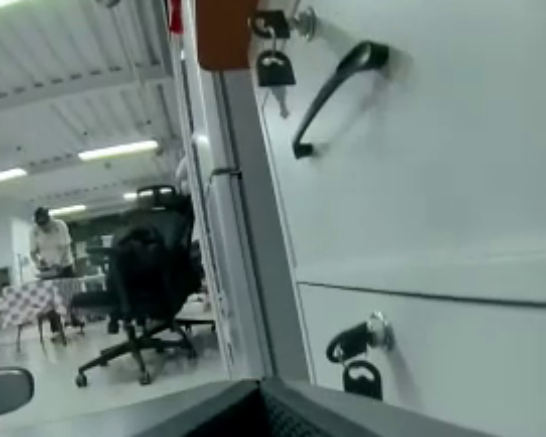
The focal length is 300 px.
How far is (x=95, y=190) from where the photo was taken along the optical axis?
13.115 ft

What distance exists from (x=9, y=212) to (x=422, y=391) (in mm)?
5485

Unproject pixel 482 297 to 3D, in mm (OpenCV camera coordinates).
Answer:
(68, 25, 87)

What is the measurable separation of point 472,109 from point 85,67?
3882 mm

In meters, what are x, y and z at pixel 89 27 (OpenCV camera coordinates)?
(-1.719, -1.840, 2.351)

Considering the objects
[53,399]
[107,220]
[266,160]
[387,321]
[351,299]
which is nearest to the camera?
[387,321]

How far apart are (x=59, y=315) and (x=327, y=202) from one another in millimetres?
3235

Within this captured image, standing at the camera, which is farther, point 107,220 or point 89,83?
point 107,220

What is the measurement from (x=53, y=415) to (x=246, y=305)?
3.764 feet

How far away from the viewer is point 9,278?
11.775ft

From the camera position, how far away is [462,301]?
0.096m

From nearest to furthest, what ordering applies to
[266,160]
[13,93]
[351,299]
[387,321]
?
[387,321] < [351,299] < [266,160] < [13,93]

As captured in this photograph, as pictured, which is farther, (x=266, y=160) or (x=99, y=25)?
(x=99, y=25)

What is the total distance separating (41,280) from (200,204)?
2.441 metres

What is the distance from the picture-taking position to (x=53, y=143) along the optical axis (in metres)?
3.738

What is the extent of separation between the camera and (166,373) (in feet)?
4.511

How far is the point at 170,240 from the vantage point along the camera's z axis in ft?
5.385

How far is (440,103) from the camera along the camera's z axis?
9.3cm

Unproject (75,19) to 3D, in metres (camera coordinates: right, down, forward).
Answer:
(-1.786, -1.852, 2.201)

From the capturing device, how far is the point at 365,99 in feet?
0.447

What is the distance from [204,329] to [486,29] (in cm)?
247.9

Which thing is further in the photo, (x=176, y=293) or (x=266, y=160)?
(x=176, y=293)

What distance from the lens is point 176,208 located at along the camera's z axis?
1987mm
